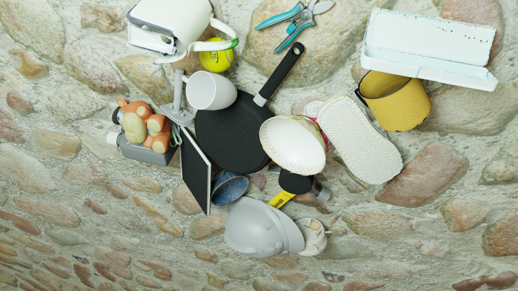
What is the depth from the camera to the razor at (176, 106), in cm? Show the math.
Opposite edges: (176, 69), (189, 126)
Actual size across the view ≈ 12.9 cm
Size in pixels = √((189 - 176)² + (126 - 69)²) = 58 px
Focal length ≈ 370 px
Distance = focal length × actual size / size in pixels = 370 × 12.9 / 58 = 82.3 cm
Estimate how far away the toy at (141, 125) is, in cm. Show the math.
Opposite edges: (113, 113), (170, 135)
Actual size across the view ≈ 14.4 cm
Size in pixels = √((170 - 113)² + (135 - 113)²) = 61 px
Distance = focal length × actual size / size in pixels = 370 × 14.4 / 61 = 87.3 cm
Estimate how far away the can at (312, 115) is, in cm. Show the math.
Opposite edges: (315, 100), (327, 151)
Actual size across the view ≈ 10.9 cm
Size in pixels = √((327 - 315)² + (151 - 100)²) = 52 px
Distance = focal length × actual size / size in pixels = 370 × 10.9 / 52 = 77.6 cm
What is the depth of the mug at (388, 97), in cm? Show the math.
Opposite edges: (356, 95), (428, 95)
Actual size across the view ≈ 13.0 cm
Size in pixels = 428 - 356 = 72 px
Distance = focal length × actual size / size in pixels = 370 × 13.0 / 72 = 66.8 cm
